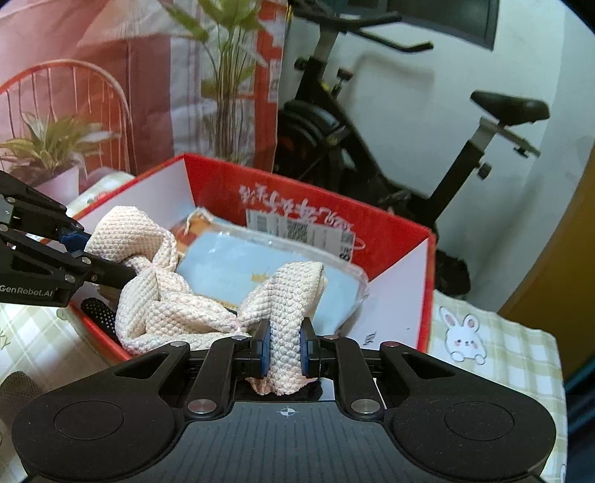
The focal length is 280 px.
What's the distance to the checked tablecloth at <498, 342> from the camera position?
roughly 0.296 meters
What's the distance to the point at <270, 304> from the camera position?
roughly 0.144 meters
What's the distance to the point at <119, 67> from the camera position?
roughly 0.402 meters
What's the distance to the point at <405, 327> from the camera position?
roughly 0.177 meters
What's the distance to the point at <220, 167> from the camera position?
roughly 0.305 meters
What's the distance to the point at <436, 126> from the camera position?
roughly 0.858 meters
